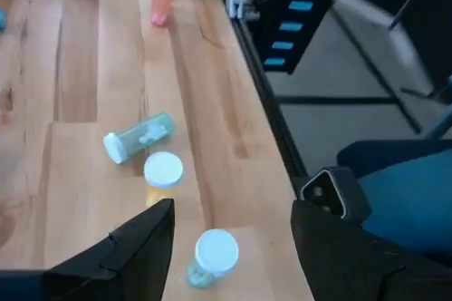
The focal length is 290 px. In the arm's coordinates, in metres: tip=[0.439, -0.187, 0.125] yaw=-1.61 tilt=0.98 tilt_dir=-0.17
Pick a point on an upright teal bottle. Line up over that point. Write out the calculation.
Upright teal bottle: pixel (212, 257)
Going straight down, the gripper lands at: (204, 271)
Error right in the image ≈ 0.004 m
Error up in the image ≈ 0.008 m
Image right, in the arm's axes = (cos(yaw), sin(yaw)) = (cos(-1.61), sin(-1.61)) = (-0.039, -0.999)
Image up, in the arm's axes = (-sin(yaw), cos(yaw)) = (0.999, -0.039)
Move = error right * image right + error up * image up = 0.004 * (-0.039, -0.999) + 0.008 * (0.999, -0.039) = (0.008, -0.004) m
New position = tip + move = (0.439, -0.187) + (0.008, -0.004) = (0.447, -0.191) m
Length of the move = sqrt(0.008^2 + (-0.004)^2) = 0.009 m
Already lined up (within 0.02 m)? 0.009 < 0.02, so yes
